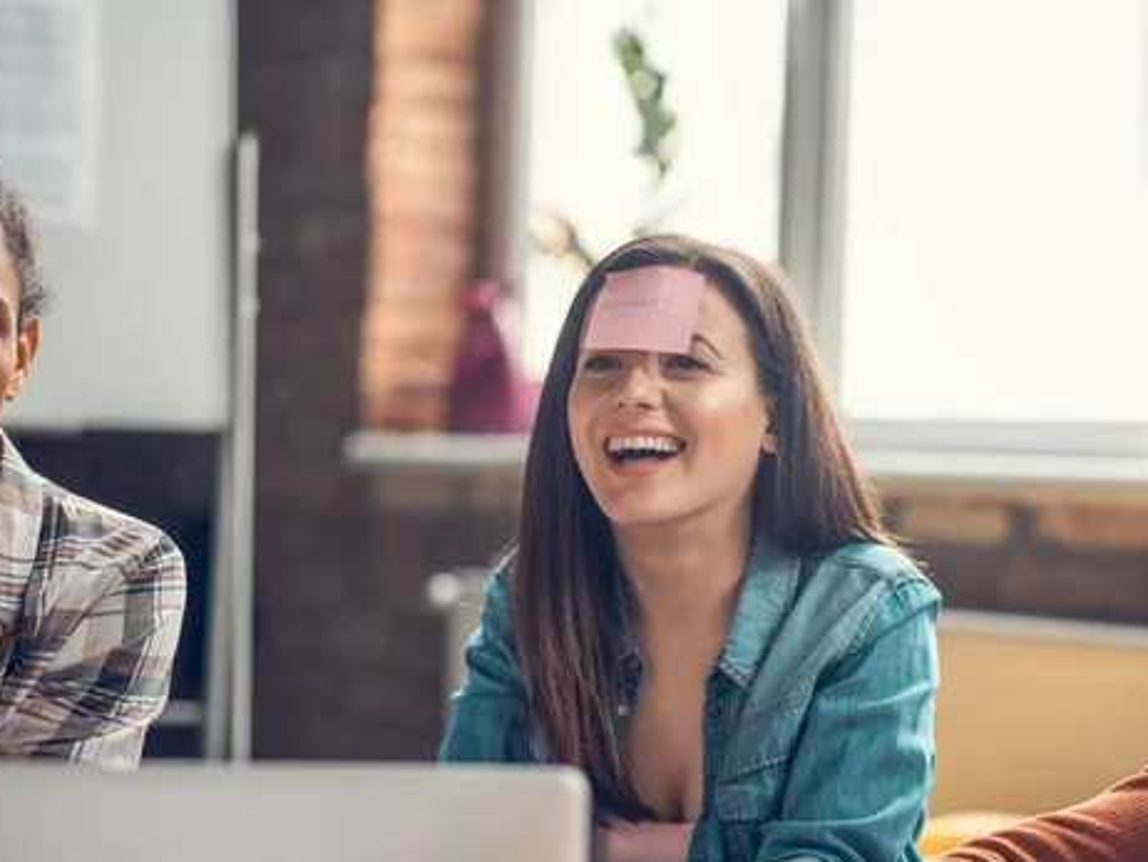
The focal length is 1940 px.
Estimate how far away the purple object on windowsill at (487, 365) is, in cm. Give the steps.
Endpoints: (498, 280), (472, 433)
True size ≈ 27.1 cm
Apparent size = √((498 - 472)² + (433 - 280)²) = 155 px
Depth = focal length · true size / apparent size = 1940 · 27.1 / 155 = 339.2 cm
